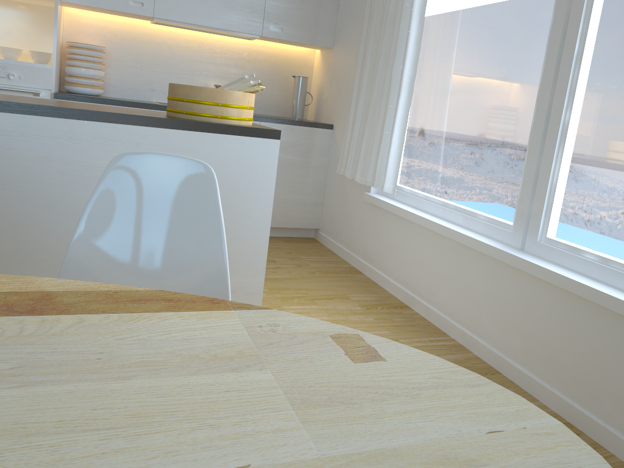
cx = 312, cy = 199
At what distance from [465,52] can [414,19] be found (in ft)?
1.33

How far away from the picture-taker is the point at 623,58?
2042mm

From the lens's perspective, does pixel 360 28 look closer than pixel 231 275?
No

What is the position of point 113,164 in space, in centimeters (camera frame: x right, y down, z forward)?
(-49, -9, 133)

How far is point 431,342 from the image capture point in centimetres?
265

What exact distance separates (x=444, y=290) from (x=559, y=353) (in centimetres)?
77

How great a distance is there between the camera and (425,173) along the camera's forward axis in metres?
3.22

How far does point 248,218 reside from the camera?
227cm

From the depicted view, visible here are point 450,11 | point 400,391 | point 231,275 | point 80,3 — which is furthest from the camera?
point 80,3

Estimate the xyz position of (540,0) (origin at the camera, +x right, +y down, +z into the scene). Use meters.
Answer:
(1.04, -0.90, 2.44)

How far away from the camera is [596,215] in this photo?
2.12m

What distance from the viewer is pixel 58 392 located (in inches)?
22.6

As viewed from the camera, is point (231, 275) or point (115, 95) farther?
point (115, 95)

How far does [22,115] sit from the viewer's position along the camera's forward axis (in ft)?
6.19

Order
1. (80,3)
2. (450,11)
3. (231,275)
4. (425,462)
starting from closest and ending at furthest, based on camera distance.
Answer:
(425,462) < (231,275) < (450,11) < (80,3)

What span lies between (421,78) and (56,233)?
225 cm

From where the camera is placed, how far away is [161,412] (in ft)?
1.84

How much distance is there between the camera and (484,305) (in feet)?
8.37

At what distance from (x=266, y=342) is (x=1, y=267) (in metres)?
1.61

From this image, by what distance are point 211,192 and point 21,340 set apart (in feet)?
2.29

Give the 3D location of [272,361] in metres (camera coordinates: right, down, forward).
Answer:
(-0.05, 0.21, 0.70)

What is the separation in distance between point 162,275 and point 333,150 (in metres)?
3.02
